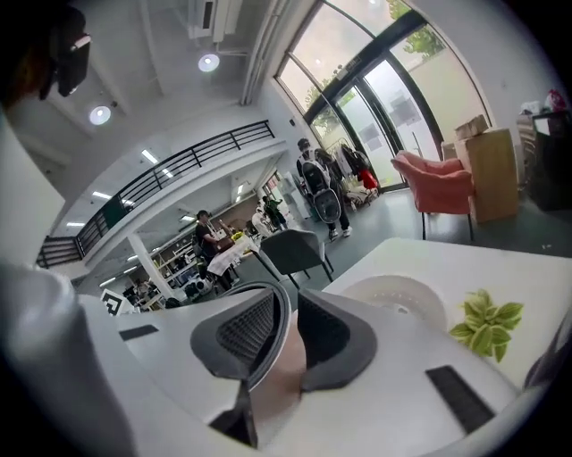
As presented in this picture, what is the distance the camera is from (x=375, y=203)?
2.438m

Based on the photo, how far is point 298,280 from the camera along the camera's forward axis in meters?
1.641

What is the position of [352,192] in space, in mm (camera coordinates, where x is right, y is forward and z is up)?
(1486, 2825, 676)

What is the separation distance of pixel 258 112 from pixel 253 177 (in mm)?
2462

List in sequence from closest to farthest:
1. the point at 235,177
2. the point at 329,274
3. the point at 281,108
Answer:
1. the point at 329,274
2. the point at 281,108
3. the point at 235,177

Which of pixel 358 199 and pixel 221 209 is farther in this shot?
pixel 221 209

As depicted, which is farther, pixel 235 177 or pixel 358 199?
pixel 235 177

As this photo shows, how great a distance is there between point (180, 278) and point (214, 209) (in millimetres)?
2943

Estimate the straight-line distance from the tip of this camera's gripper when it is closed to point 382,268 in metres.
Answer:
0.322

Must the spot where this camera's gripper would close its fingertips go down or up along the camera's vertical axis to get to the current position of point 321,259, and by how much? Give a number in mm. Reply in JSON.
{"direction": "down", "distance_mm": 225}

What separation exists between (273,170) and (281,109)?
2.423 m

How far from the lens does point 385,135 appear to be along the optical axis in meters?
1.956

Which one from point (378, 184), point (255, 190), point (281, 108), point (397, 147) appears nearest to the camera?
point (397, 147)

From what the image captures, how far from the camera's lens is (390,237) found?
1.402m

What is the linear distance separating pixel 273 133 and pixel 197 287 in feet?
16.740

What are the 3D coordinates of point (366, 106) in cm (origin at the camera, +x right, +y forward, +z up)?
(155.8, 189.8, 224.6)

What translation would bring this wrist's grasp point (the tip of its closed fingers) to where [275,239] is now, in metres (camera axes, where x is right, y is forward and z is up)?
(-0.068, 0.825, -0.067)

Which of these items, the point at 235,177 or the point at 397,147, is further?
the point at 235,177

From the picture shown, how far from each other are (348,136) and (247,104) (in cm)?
381.5

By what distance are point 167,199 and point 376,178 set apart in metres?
5.118

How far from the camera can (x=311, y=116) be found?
2.973 m

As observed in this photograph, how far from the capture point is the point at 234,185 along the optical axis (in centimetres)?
491.4

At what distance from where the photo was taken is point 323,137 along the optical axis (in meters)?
3.153

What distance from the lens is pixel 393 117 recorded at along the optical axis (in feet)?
5.390

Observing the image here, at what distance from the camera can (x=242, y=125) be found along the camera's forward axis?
3.766 meters

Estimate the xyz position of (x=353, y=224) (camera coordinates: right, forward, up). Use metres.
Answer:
(1.194, 2.262, -0.038)

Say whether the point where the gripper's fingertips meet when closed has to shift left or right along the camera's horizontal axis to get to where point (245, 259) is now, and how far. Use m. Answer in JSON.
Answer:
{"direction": "left", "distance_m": 1.226}
